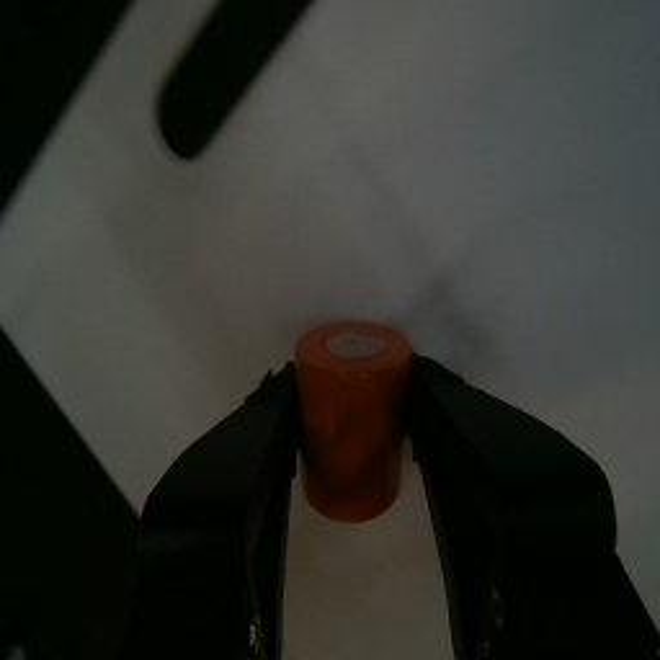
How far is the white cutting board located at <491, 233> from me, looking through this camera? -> 14.5 centimeters.
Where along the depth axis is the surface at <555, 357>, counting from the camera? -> 15.0 centimeters.
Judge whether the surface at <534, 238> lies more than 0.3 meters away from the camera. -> No.
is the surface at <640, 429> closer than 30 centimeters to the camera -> Yes.
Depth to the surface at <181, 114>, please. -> 15.3 centimeters.
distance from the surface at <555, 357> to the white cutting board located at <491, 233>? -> 4.3 centimeters.
